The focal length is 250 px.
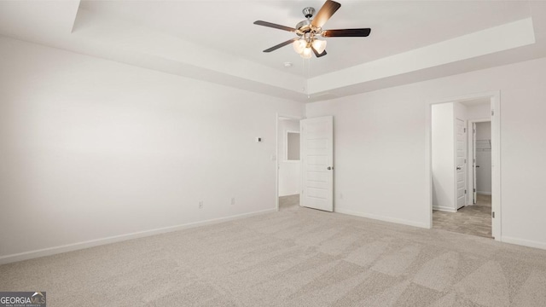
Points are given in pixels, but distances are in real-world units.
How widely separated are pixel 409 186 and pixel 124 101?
493cm

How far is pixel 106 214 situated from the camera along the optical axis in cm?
353

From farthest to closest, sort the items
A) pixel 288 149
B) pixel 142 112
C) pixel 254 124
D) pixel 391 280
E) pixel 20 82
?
pixel 288 149 → pixel 254 124 → pixel 142 112 → pixel 20 82 → pixel 391 280

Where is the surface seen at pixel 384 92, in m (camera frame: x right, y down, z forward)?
(2.17, -1.19, 4.95)

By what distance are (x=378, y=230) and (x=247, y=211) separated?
8.04 ft

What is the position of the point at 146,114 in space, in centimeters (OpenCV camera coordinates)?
(-194, -59, 389)

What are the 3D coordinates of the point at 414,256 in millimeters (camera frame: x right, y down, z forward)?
(1747, 1272, 3139)

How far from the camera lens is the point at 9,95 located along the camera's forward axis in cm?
292

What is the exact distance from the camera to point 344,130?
5.62 m

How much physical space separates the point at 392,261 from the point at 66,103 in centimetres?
447

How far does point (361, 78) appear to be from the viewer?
4523mm

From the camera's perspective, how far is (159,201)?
13.2ft

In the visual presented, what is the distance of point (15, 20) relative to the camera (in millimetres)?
2559

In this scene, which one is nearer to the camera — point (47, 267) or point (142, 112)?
point (47, 267)

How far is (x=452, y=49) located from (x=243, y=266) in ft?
13.1

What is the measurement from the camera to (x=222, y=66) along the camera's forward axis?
4047 mm

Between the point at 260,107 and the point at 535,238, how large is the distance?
480 centimetres

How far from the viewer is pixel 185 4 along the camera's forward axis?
109 inches

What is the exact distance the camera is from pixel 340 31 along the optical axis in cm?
259

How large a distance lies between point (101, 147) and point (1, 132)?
968mm

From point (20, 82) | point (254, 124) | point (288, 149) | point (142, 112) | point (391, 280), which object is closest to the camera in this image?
point (391, 280)

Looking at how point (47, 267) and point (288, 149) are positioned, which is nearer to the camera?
point (47, 267)
